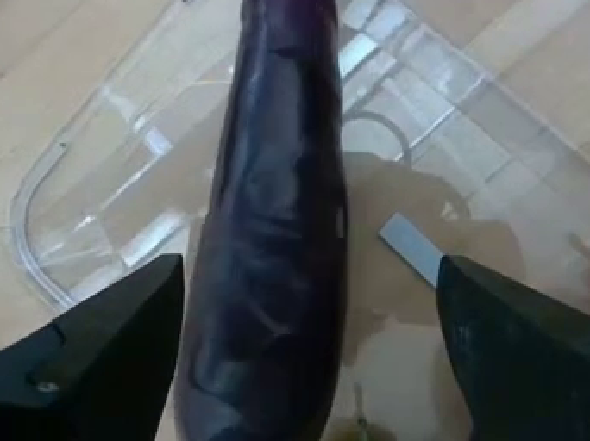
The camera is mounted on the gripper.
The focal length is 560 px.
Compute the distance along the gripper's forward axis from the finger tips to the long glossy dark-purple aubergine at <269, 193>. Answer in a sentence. Along the gripper's pointing direction, the long glossy dark-purple aubergine at <269, 193> lies ahead of the fingertips by 1.7cm.
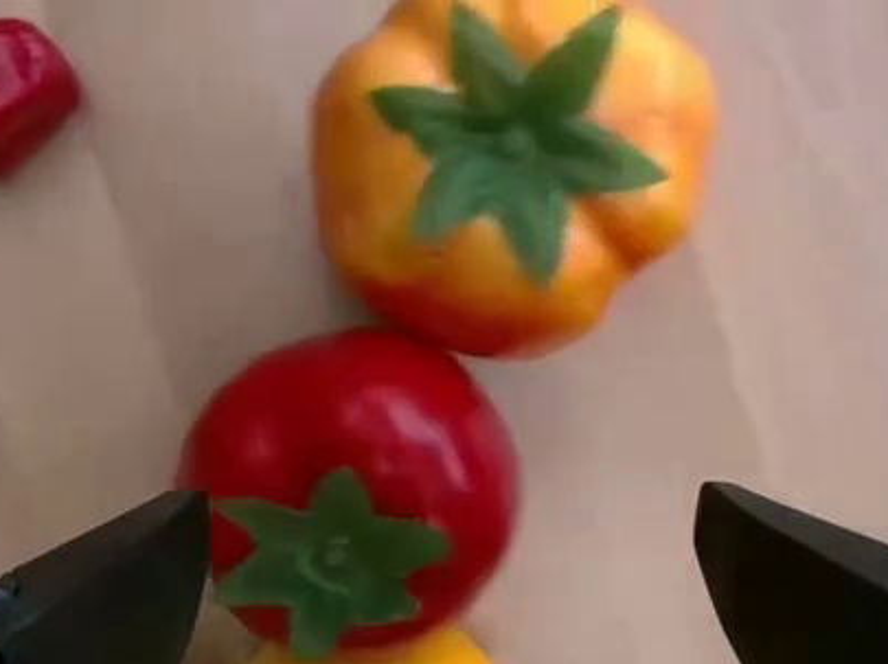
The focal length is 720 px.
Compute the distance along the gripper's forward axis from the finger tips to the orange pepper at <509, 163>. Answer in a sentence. Along the gripper's pointing direction, the orange pepper at <509, 163> lies ahead of the fingertips by 3.6cm.
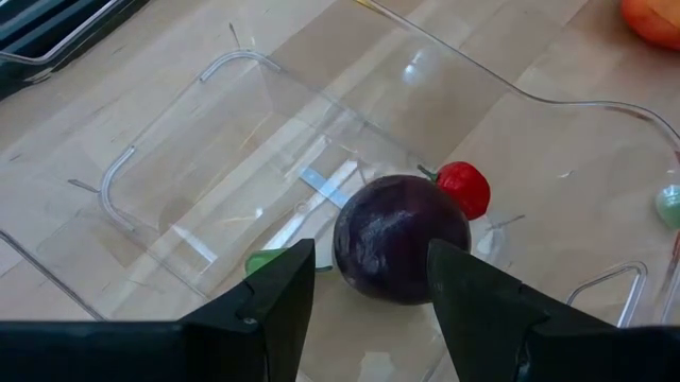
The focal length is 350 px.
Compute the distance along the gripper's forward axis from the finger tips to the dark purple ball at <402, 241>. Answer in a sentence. Along the gripper's pointing direction, the dark purple ball at <402, 241> lies ahead of the fingertips by 3.6cm.
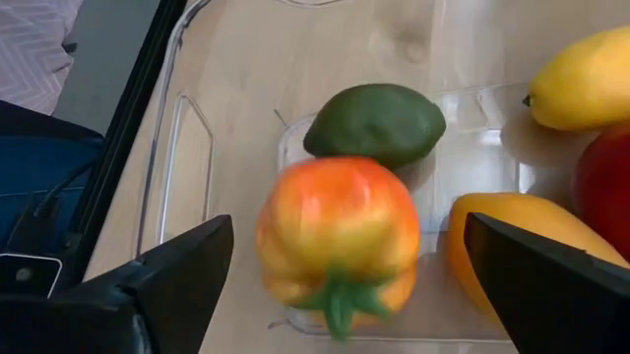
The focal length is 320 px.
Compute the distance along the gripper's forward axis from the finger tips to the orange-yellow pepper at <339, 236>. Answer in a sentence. Along the gripper's pointing direction, the orange-yellow pepper at <339, 236> lies ahead of the fingertips by 1.0cm.
